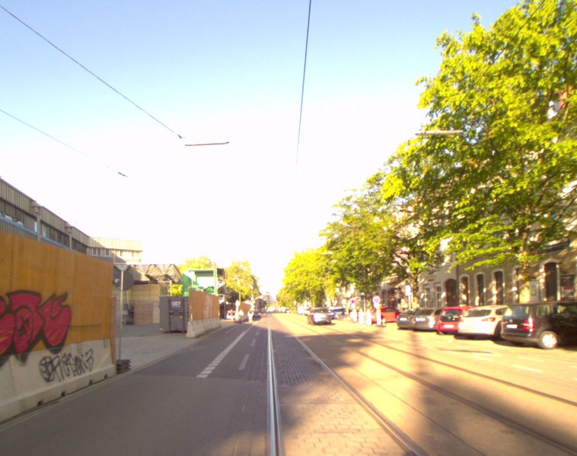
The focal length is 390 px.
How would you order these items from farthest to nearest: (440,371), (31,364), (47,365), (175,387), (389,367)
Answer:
(389,367)
(440,371)
(175,387)
(47,365)
(31,364)

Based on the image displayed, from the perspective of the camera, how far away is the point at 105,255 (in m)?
71.9

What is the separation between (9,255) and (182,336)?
1945 centimetres

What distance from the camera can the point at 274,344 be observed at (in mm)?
17234

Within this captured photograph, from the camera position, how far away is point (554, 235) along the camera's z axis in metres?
18.5

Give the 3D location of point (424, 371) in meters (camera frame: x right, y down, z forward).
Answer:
(3.31, 3.51, 9.20)

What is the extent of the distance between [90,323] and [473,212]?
56.5ft

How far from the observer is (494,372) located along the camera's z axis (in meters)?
8.82

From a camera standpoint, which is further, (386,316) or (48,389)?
(386,316)

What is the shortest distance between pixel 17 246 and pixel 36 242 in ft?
162

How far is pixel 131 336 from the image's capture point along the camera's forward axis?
78.0 feet

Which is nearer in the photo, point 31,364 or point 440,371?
point 31,364

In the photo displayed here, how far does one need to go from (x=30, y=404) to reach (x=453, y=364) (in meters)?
9.83

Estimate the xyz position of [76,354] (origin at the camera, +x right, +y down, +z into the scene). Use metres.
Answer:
(-4.70, 2.75, 7.86)

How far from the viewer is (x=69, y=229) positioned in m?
60.3

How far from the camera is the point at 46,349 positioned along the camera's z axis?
6.84 metres

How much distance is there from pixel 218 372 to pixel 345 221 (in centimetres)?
1808

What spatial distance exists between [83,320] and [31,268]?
221cm

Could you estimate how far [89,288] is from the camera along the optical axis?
8.63m

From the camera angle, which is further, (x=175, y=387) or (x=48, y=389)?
(x=175, y=387)

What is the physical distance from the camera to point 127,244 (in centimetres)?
7509

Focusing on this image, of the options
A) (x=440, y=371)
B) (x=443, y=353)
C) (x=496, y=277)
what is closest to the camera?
(x=440, y=371)

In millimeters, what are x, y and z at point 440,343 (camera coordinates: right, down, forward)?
(6655, 5120, 16870)
